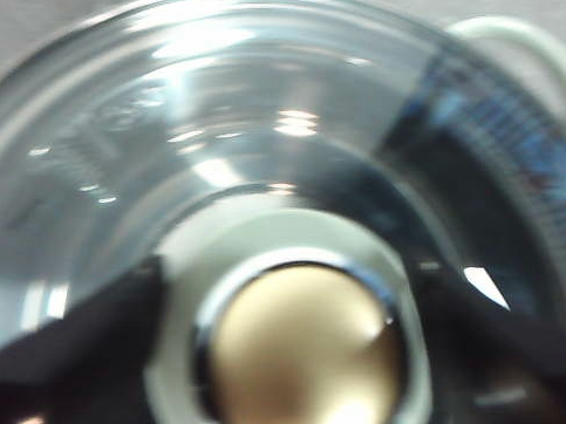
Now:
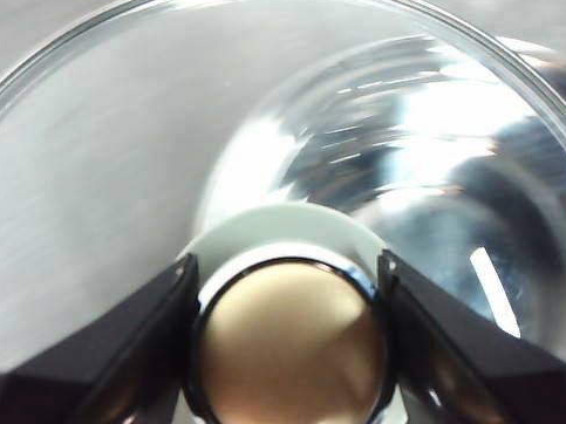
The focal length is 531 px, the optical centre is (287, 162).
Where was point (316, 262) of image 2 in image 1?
moved
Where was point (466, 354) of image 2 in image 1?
on the gripper
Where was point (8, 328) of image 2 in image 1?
out of view
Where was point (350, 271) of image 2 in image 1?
moved
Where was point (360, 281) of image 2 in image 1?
moved
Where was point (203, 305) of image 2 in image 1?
moved
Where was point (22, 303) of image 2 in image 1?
out of view
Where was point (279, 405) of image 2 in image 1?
moved
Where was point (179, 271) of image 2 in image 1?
on the gripper
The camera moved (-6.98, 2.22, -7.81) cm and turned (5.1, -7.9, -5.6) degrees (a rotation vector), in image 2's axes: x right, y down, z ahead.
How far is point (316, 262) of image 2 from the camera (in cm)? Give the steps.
In image 1: it moved, so can't triangulate
Estimated depth ≈ 11.0 cm
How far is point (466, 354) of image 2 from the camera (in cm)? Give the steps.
In image 1: it moves with the camera, so can't triangulate
Estimated depth ≈ 8.3 cm
